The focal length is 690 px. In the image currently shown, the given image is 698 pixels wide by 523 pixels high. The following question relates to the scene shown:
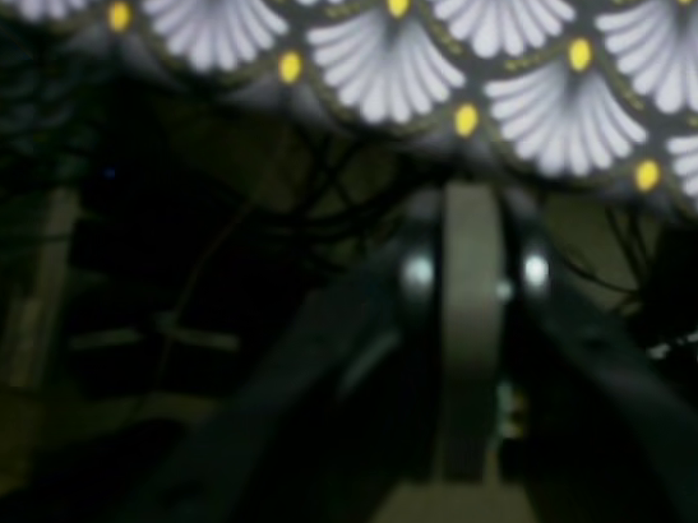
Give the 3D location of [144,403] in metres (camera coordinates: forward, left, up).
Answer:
(0.992, 0.272, -0.195)

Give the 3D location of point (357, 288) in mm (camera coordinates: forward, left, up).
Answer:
(97, -2, -4)

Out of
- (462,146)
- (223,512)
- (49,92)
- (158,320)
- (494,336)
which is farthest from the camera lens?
(158,320)

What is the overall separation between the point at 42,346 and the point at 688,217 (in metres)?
0.994

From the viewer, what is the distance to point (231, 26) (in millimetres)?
155

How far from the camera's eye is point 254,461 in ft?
0.226

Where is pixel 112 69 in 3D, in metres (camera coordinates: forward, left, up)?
(0.166, 0.052, 0.043)

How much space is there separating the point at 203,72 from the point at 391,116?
42mm

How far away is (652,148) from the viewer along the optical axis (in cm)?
13.6

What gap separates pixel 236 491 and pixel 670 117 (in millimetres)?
116

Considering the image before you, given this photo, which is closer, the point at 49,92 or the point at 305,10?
the point at 305,10

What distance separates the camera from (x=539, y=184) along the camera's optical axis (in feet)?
0.479

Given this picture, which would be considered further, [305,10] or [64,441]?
[64,441]

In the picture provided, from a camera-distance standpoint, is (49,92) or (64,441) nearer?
(49,92)

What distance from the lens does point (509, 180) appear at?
0.485 ft

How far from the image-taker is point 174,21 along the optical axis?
0.518 ft

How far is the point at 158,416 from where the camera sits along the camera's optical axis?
99.0cm

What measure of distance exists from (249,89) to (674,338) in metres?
0.770

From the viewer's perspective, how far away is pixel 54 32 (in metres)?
0.165

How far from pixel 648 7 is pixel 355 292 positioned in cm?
9.2

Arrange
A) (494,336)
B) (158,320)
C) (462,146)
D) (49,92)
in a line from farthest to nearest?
1. (158,320)
2. (49,92)
3. (462,146)
4. (494,336)

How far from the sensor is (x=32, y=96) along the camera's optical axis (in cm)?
45.3

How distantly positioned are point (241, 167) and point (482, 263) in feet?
2.854
